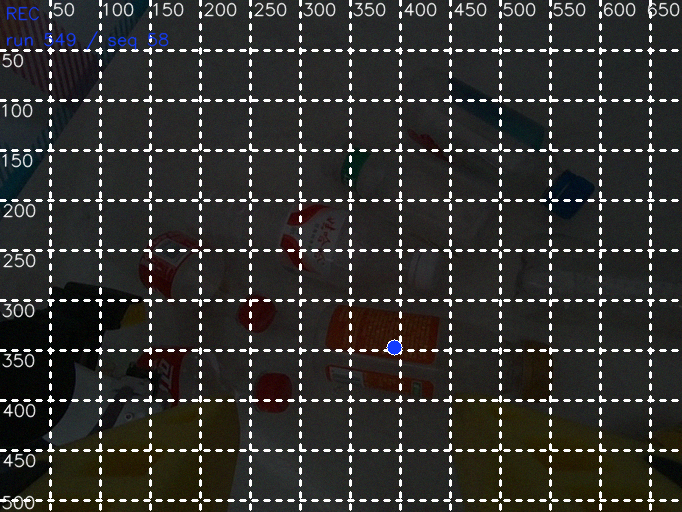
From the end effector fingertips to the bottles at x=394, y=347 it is 19 centimeters.
